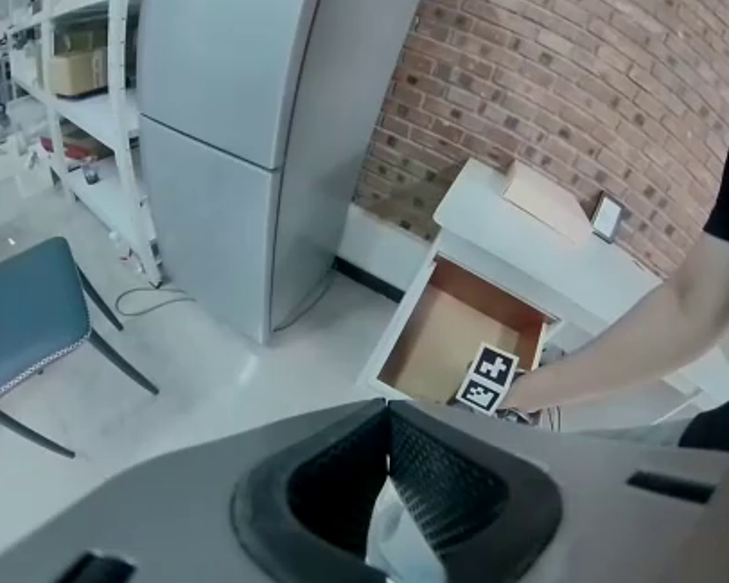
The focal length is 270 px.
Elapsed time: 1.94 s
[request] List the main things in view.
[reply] Fridge, chair, shelves, open drawer, brick wall, person's arm
[request] Is pixel column 444, row 356 further away from the camera than the grey fridge at column 252, row 49?
[reply] yes
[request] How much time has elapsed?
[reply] 1.94 s
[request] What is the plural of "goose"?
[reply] Geese
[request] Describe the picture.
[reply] A person's arm reaches toward an open drawer in a white cabinet against a brick wall, with a grey fridge, shelves and a blue chair to the left.
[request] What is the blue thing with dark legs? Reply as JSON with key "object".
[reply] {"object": "chair"}
